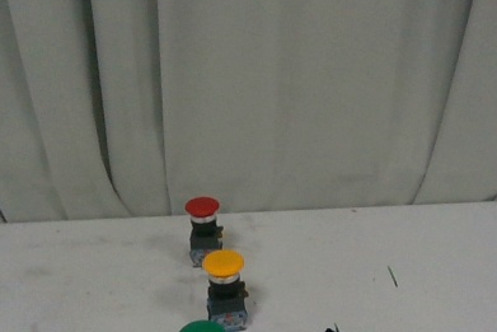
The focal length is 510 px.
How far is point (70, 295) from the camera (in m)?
0.547
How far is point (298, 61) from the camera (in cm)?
56.3
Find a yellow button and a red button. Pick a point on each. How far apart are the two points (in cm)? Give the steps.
Yellow button: pixel (224, 262), depth ~ 46.3 cm
Red button: pixel (205, 205), depth ~ 55.9 cm
Gap across the image ~ 6.4 cm
Depth gap = 55.9 - 46.3 = 9.6 cm
Distance = sqrt(gap across the image**2 + depth gap**2) = sqrt(6.4**2 + 9.6**2) = 11.5 cm
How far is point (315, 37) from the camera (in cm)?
54.8
